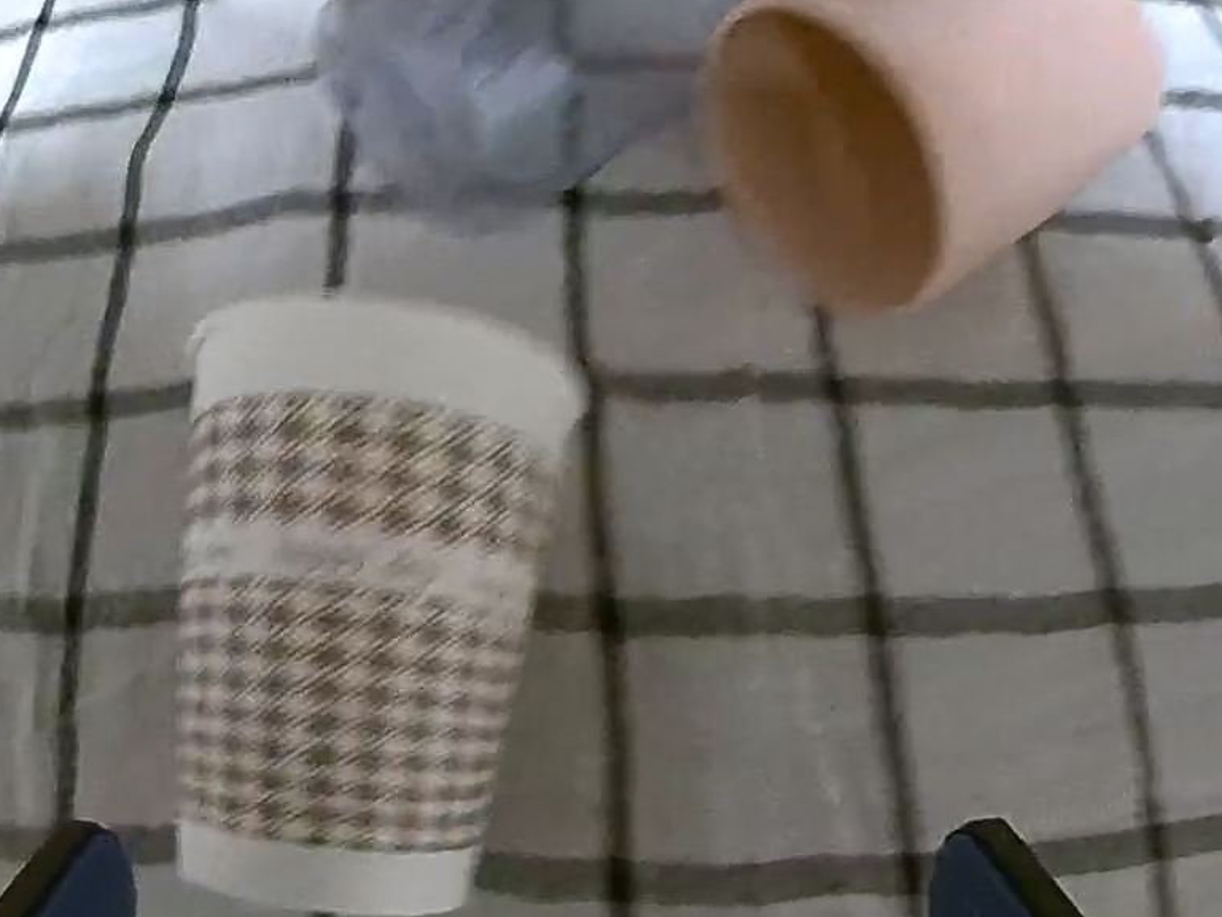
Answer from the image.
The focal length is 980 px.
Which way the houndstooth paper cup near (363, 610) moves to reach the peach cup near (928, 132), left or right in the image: right.
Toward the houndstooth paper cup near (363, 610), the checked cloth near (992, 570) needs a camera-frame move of 4.8 in to the left, 0.2 in down and 1.9 in back.
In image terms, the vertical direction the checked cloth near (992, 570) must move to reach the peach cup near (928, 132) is up.
